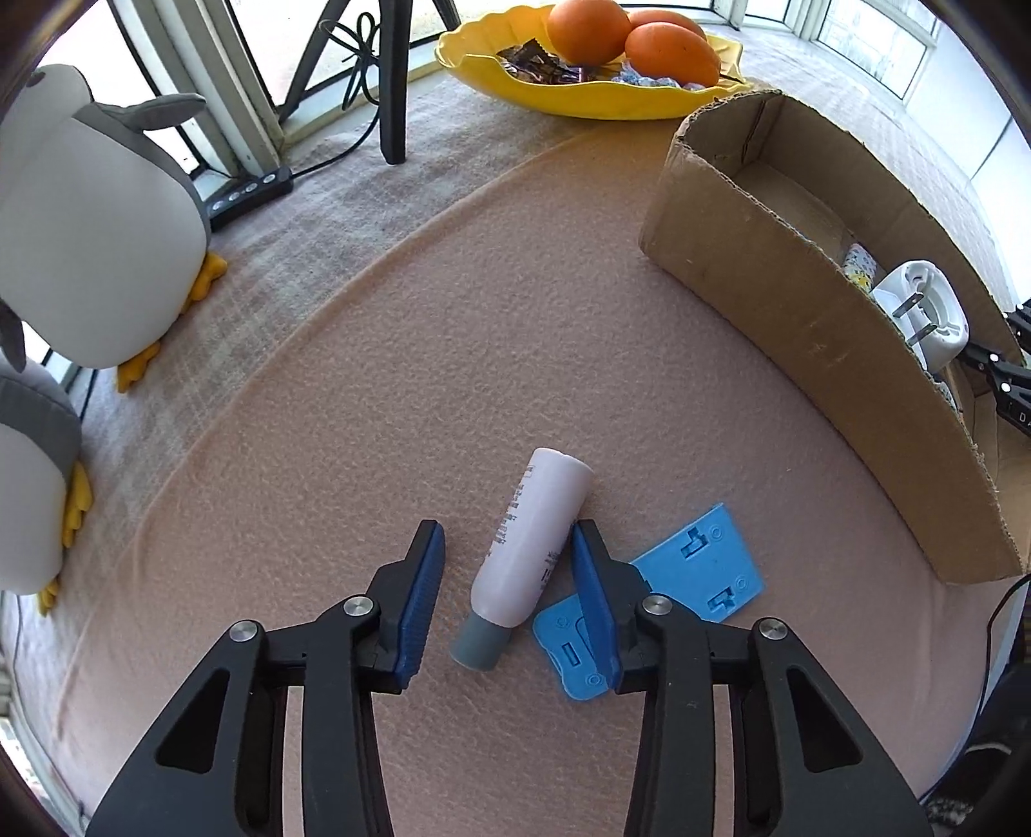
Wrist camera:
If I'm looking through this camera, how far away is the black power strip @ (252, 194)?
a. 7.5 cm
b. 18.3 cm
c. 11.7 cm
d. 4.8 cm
b
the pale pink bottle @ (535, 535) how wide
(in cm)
2.0 cm
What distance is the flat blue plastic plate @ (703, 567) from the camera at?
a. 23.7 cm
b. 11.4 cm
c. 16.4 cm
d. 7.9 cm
b
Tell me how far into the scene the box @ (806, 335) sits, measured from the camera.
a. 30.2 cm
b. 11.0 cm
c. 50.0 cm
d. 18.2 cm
b
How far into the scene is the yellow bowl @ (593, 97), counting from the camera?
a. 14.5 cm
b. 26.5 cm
a
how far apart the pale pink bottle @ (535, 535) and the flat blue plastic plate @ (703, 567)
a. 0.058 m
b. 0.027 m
a
